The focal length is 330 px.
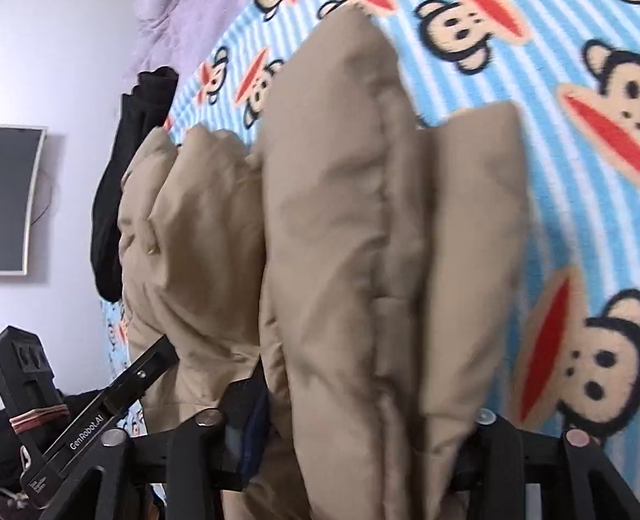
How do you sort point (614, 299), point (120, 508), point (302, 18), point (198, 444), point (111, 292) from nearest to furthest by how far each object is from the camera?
1. point (120, 508)
2. point (198, 444)
3. point (614, 299)
4. point (302, 18)
5. point (111, 292)

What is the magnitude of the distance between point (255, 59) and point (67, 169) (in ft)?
5.244

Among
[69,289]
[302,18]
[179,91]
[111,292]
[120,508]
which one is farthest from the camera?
[69,289]

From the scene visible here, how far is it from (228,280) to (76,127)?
1871 mm

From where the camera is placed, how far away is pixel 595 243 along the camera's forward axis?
105 millimetres

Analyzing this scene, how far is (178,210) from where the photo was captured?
0.120 metres

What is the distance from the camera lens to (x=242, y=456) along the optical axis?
70 millimetres

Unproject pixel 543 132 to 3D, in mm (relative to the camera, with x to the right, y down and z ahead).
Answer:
(103, -61, 122)

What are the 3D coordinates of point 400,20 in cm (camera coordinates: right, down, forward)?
(5.1, -16.4, 18.0)

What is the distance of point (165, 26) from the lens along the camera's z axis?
581mm

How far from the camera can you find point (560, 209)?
0.118 meters

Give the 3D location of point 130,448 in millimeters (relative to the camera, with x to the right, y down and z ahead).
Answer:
(-51, 48, 67)

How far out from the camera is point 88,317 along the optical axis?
129.1 cm

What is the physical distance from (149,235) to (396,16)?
0.207 meters

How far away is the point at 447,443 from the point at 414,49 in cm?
20.7

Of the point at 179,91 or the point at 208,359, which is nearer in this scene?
the point at 208,359

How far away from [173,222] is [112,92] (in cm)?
196.5

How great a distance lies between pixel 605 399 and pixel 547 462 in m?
0.076

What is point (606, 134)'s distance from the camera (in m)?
0.099

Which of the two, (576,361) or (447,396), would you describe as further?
(576,361)

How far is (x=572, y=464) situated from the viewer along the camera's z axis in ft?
0.167

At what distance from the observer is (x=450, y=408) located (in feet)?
0.235
